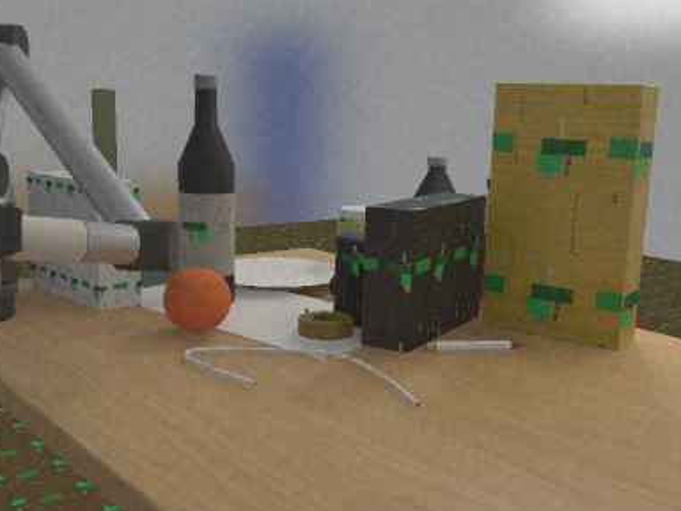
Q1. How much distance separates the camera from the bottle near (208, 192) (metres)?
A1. Approx. 1.097 m.

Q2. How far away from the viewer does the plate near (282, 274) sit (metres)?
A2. Approx. 1.328 m.

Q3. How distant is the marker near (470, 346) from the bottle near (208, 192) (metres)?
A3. Approx. 0.395 m.

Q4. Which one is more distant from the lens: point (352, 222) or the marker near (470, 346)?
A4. Point (352, 222).

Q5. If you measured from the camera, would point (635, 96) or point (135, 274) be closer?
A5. Point (635, 96).

